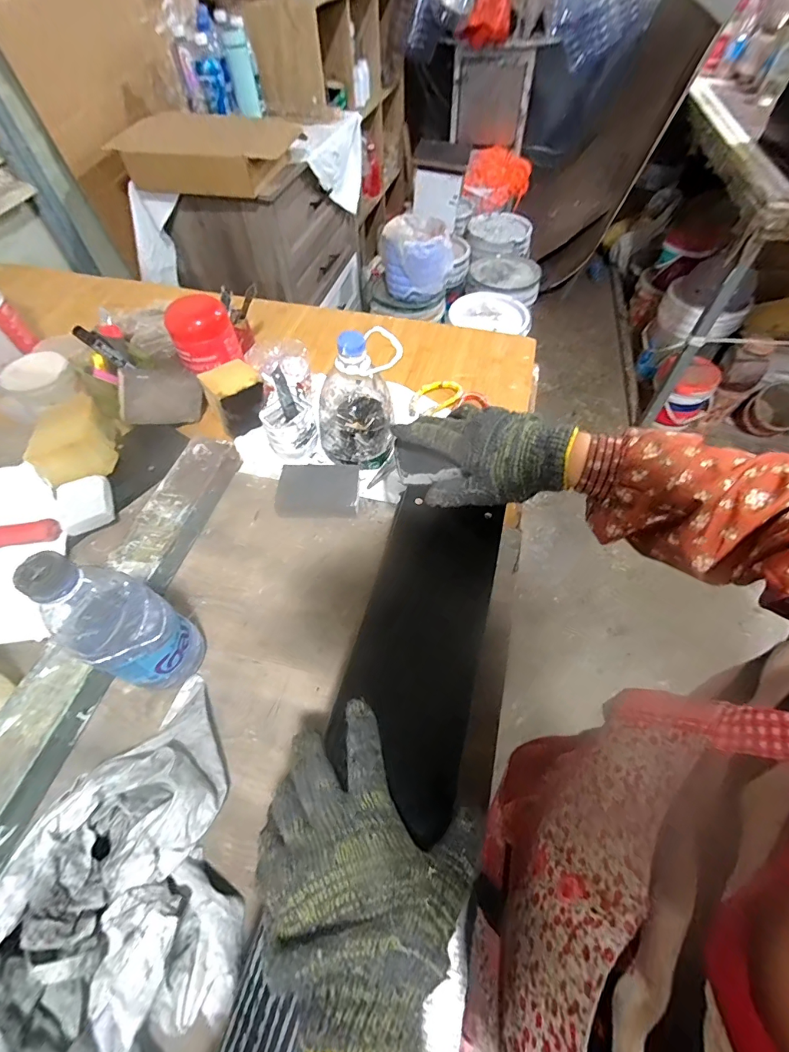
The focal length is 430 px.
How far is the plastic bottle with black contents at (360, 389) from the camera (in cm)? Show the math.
Endpoints: (376, 325), (361, 470)
True size: about 18.4 cm
Size in the image = sqrt((376 - 361)^2 + (470 - 325)^2) = 146 px
Distance = focal length * true size / size in the image = 430 * 18.4 / 146 = 54.2 cm
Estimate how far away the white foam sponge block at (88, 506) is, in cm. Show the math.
Endpoints: (57, 513), (113, 499)
True size: about 6.8 cm
Size in the image = sqrt((113 - 57)^2 + (513 - 499)^2) = 58 px
Distance = focal length * true size / size in the image = 430 * 6.8 / 58 = 50.4 cm
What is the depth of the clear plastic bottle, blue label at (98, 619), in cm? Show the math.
Endpoints: (14, 573), (201, 666)
True size: about 17.0 cm
Size in the image = sqrt((201 - 14)^2 + (666 - 573)^2) = 209 px
Distance = focal length * true size / size in the image = 430 * 17.0 / 209 = 35.0 cm
